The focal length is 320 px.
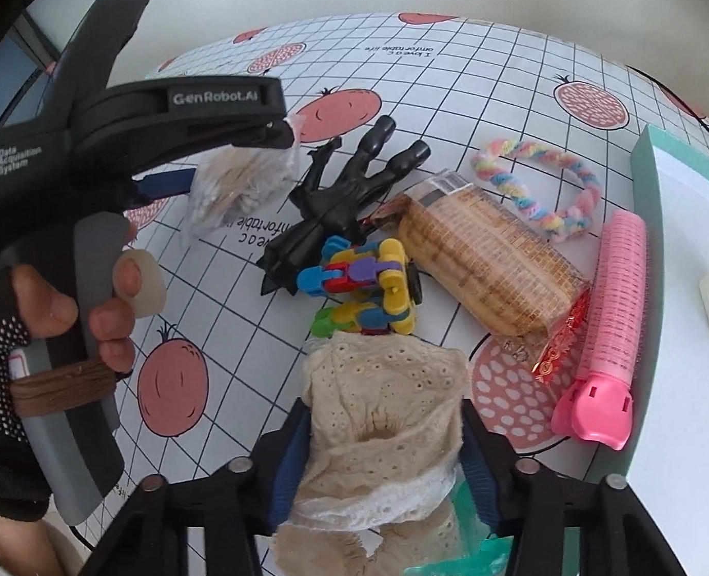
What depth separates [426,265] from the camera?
12.8cm

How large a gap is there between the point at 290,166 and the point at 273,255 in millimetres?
83

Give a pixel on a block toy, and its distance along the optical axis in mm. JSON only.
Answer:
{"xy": [370, 289], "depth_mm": 116}

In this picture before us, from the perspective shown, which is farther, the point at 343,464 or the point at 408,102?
the point at 408,102

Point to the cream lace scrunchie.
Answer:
(380, 437)

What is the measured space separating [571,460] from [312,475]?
0.356 feet

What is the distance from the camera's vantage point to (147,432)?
0.523 feet

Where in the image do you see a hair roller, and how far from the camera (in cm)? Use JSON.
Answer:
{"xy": [612, 319], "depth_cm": 9.1}

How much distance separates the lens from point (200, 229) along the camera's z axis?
0.610 ft

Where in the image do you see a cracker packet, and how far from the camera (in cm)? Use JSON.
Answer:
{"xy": [488, 263], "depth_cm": 10.9}

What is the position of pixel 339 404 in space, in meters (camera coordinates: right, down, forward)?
(-0.005, 0.038, 0.098)

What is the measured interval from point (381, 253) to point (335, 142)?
76mm

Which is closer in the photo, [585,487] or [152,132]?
[585,487]

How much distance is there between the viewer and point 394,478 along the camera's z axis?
0.078 metres

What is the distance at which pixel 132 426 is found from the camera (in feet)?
0.541

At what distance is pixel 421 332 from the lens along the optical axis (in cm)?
13.6

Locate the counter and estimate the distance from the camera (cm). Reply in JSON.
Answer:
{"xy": [211, 350], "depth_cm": 16.4}

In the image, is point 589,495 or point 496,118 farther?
point 496,118

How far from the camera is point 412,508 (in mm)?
80

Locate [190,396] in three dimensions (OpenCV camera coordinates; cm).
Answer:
(-9.7, 6.0, 15.8)

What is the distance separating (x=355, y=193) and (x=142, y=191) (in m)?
0.135

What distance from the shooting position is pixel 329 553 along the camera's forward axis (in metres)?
0.081
